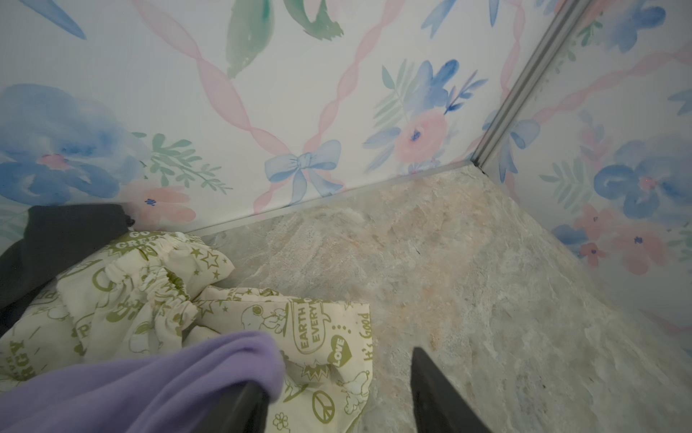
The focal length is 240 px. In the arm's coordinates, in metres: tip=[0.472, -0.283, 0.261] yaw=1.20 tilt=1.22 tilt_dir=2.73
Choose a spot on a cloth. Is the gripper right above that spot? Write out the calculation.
Cloth: pixel (66, 232)
Going straight down, the gripper lands at: (314, 425)
Offset right in the image ≈ -0.289 m
Offset up in the image ≈ 0.153 m
Image right, in the arm's axes = (cos(yaw), sin(yaw)) = (cos(1.20), sin(1.20)) = (0.362, 0.932)
Image up, in the arm's axes = (-sin(yaw), cos(yaw)) = (-0.932, 0.362)
Move = offset right · image right + offset up · image up = -0.289 · (0.362, 0.932) + 0.153 · (-0.932, 0.362) = (-0.247, -0.214) m
Target = tip + move = (0.472, -0.283) + (-0.247, -0.214) = (0.225, -0.497) m
Distance to move = √((-0.247)² + (-0.214)²) = 0.327 m
Lined up (within 0.02 m)? 0.327 ≥ 0.02, so no
